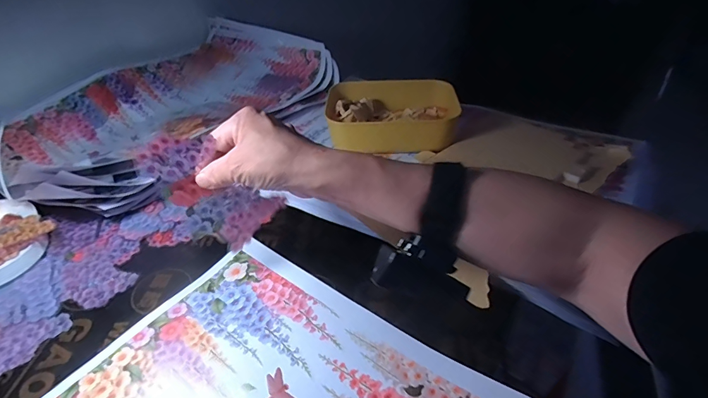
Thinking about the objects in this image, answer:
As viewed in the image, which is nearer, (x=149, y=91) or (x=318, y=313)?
(x=318, y=313)

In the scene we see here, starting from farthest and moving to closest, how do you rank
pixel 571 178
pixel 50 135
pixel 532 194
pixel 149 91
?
pixel 149 91, pixel 50 135, pixel 571 178, pixel 532 194

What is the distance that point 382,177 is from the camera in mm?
298

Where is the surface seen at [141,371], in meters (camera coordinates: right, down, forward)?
(-0.195, 0.158, 0.365)

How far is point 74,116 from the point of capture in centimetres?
64.9

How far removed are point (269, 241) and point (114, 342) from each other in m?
0.18

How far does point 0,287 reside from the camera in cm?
44.0

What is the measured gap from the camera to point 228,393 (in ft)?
1.14

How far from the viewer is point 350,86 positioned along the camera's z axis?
0.63 meters

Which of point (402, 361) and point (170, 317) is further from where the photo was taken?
point (170, 317)

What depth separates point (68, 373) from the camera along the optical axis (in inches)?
14.43

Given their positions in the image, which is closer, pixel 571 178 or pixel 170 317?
pixel 170 317

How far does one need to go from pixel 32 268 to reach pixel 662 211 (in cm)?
87.2

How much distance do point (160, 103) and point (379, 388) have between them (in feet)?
2.01

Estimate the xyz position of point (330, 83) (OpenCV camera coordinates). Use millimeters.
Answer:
(-40, -196, 677)

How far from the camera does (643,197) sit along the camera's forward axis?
625 mm

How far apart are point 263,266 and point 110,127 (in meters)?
0.41

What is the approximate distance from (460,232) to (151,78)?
68.5 cm

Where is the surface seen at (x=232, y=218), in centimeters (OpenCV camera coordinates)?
(-12.0, 1.9, 39.4)

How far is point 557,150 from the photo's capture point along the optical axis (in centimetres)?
55.2

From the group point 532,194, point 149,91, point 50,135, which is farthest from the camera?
point 149,91

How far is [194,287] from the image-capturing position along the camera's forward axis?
1.438ft

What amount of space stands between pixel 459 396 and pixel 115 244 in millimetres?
428
